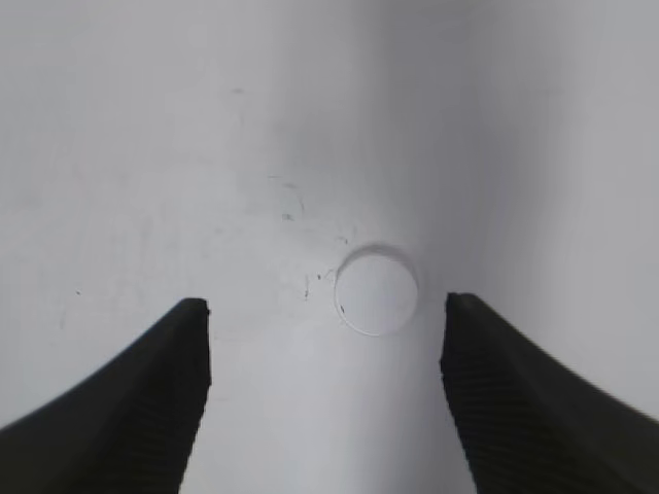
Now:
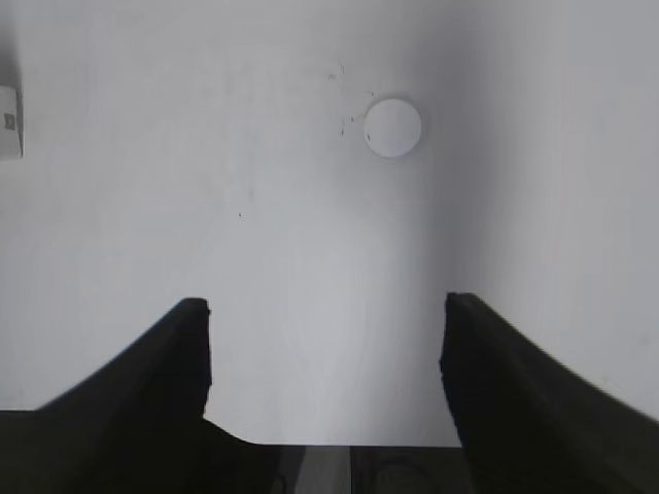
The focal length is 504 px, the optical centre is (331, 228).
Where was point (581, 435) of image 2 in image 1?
on the gripper
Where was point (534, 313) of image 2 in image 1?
out of view
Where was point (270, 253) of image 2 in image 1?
[212, 457]
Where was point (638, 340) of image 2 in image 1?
out of view
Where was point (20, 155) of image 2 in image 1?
out of view
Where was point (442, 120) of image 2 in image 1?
[446, 281]
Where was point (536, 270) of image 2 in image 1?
hidden
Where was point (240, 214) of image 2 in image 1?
hidden
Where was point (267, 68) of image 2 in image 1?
[197, 209]
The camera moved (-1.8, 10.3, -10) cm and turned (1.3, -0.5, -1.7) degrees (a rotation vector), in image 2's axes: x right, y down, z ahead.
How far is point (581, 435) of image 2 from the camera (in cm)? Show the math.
In image 1: it moves with the camera, so can't triangulate
Depth by eye: about 6.6 cm
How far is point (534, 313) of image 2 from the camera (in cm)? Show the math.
In image 1: out of view, so can't triangulate
Depth by eye: about 34.1 cm
